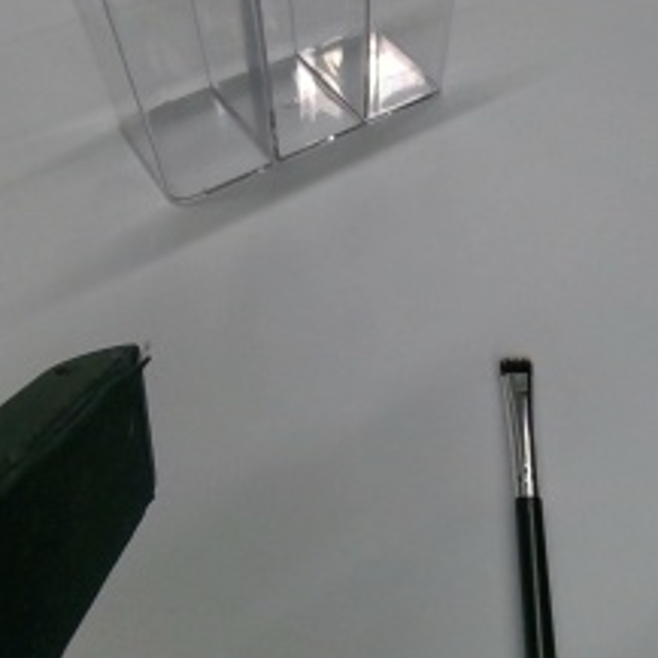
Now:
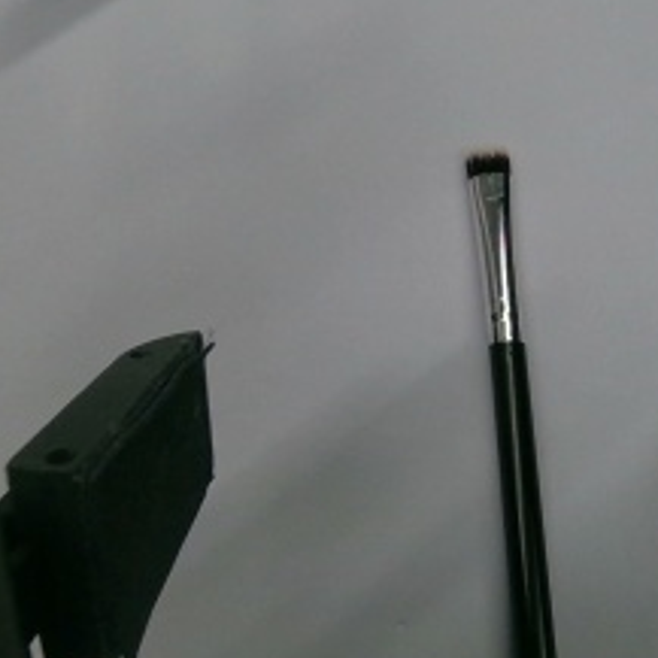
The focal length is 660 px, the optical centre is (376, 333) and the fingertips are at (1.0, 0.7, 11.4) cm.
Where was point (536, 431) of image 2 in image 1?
[552, 577]
